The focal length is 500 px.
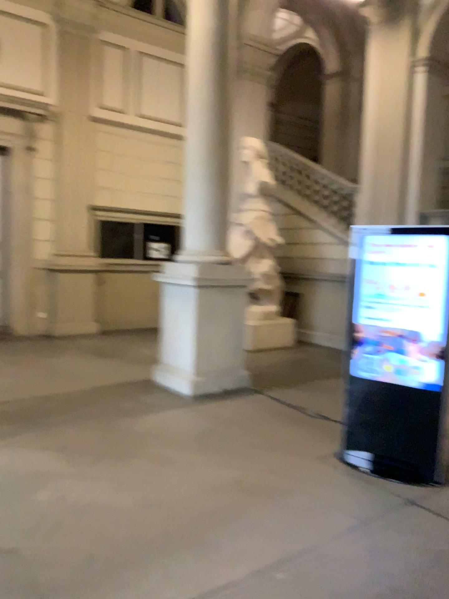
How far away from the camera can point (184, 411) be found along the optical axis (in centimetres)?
491

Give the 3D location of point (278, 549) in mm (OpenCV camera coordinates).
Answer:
(282, 1347, 2678)

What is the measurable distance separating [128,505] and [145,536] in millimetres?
352

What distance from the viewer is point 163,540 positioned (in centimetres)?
271

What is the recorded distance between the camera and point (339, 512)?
10.1 ft

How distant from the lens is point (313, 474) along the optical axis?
11.8 ft

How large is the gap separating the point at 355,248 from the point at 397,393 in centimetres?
114

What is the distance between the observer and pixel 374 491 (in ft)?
11.1

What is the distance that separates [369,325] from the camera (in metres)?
3.85

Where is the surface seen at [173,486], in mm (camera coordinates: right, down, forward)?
(-348, 1255, 3328)

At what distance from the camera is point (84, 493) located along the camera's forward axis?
3.19 meters

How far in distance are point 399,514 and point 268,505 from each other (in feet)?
2.65

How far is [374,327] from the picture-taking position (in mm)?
3824

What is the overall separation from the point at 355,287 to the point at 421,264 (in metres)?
0.52

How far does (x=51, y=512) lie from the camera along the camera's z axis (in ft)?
9.68

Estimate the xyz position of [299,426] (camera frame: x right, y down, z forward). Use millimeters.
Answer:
(678, 1174, 4594)
